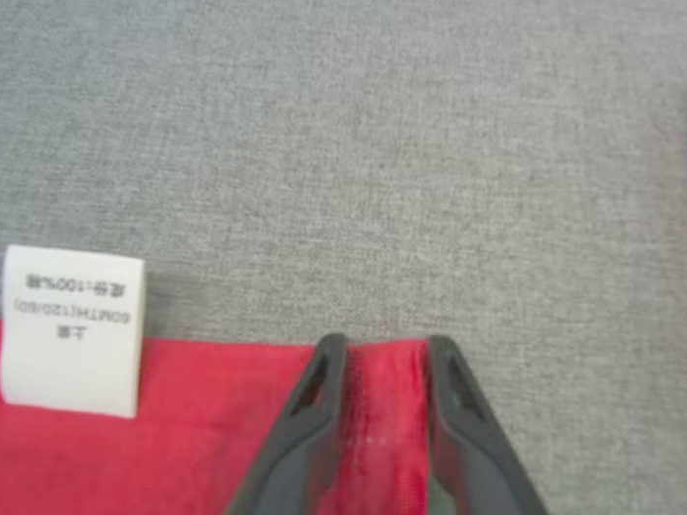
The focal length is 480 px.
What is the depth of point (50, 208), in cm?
11.4
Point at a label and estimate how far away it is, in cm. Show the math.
Position in the image: (74, 291)
Edge pixels: (3, 326), (142, 336)
Apparent size = √((142 - 3)² + (336 - 326)²) = 139 px
True size ≈ 2.6 cm
Depth = focal length · true size / apparent size = 480 · 2.6 / 139 = 9.0 cm
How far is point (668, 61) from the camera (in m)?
0.145
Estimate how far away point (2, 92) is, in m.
0.127
